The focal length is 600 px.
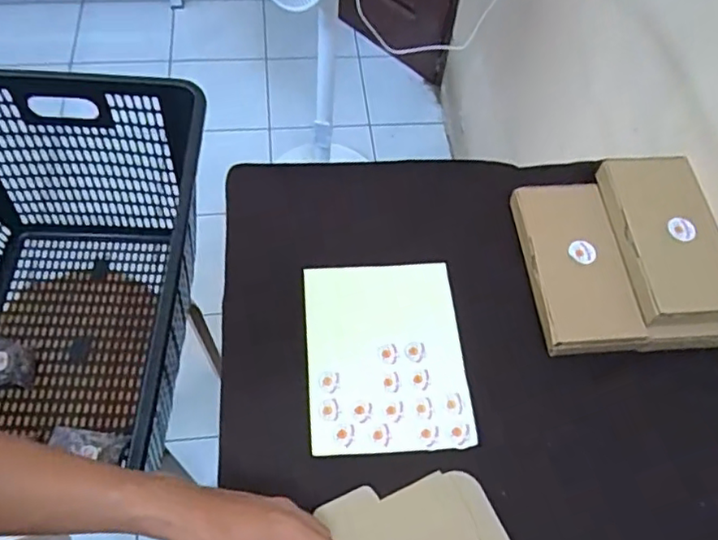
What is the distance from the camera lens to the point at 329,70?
1.325m

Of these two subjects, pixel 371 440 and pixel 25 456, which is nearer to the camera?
pixel 25 456

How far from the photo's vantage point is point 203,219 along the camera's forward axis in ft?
5.162

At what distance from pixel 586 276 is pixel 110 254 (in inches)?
30.67

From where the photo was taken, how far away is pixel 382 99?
1.883 metres

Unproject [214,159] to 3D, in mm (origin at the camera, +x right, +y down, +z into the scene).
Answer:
(-443, -336, 1831)

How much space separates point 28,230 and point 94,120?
27.0 centimetres

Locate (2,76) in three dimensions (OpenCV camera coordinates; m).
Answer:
(-0.492, -0.266, 0.827)

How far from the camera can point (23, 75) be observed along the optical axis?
2.705 feet

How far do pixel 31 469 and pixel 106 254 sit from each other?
2.299 feet

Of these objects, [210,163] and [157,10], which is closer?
[210,163]

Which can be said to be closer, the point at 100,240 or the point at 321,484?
the point at 321,484

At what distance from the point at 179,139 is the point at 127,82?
0.114 metres

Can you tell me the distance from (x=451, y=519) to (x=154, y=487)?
0.276m

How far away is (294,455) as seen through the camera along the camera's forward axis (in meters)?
0.576

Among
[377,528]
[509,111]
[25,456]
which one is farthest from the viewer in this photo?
[509,111]

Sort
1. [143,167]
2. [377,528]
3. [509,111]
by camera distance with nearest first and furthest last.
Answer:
[377,528] → [143,167] → [509,111]

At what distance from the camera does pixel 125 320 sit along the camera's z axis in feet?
3.240

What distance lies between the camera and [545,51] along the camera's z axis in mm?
1359

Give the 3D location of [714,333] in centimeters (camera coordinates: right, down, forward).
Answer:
(38.2, 6.9, 64.5)

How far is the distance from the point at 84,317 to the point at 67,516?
0.642 meters

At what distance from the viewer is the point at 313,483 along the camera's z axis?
56.3 centimetres

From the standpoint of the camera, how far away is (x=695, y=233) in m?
0.663
